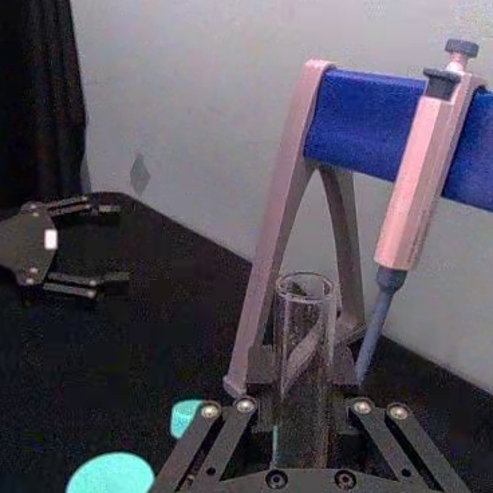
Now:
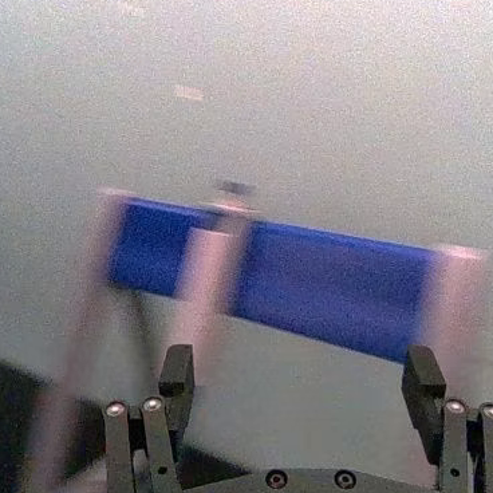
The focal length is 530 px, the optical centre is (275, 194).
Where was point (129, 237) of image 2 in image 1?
[327, 110]
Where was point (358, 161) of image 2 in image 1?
out of view
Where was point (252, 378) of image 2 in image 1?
[451, 271]
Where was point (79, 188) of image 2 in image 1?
[272, 67]
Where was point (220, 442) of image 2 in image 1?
[410, 332]
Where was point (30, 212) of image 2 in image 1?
[225, 93]
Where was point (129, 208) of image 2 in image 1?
[327, 79]
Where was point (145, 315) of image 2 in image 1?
[339, 196]
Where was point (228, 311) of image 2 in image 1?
[438, 192]
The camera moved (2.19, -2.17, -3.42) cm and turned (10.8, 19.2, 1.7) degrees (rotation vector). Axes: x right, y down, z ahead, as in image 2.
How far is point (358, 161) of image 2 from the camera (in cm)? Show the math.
Match in image 1: out of view, so can't triangulate
Depth ≈ 44.3 cm
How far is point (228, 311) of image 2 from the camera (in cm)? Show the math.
Match in image 1: (438, 192)
Lens distortion: small
With the camera's turn undone = (438, 192) rotated by (-10.8, -19.2, -1.7) degrees = (258, 290)
Shift in x = 258 - 228 = 30 px
Pixels from centre = 258 - 275 = -17 px
Depth = (focal length · move right - pixels from centre · move ahead) / shift = (530 · 2.19 - (-17) · (-3.42)) / 30 = (1160.7 - 58.14) / 30 = 1102.56 / 30 = 36.8 cm
